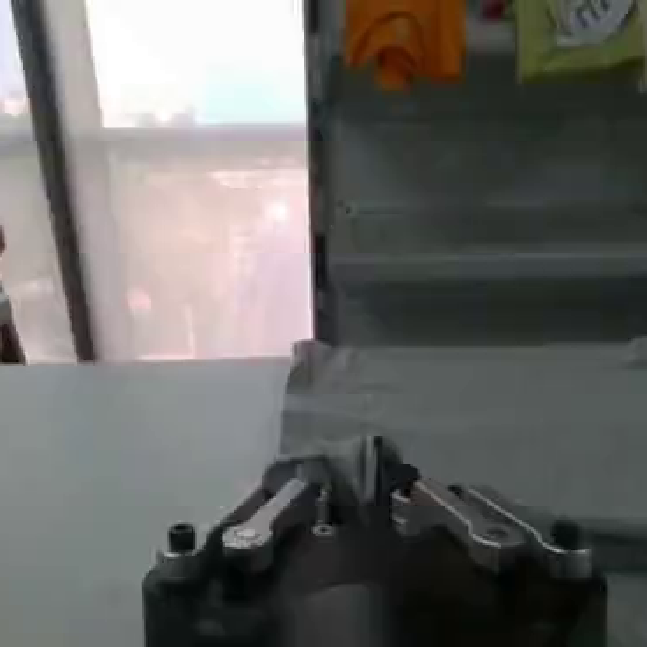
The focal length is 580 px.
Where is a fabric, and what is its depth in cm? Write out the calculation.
Location: (577, 34)
Edges: (520, 40), (643, 36)
Size in the image = sqrt((643 - 520)^2 + (40 - 36)^2) = 123 px
Real size: about 18.8 cm
Distance = focal length * real size / size in the image = 580 * 18.8 / 123 = 88.7 cm
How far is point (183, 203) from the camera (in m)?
1.576
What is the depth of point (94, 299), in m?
1.691
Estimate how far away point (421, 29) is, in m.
0.870
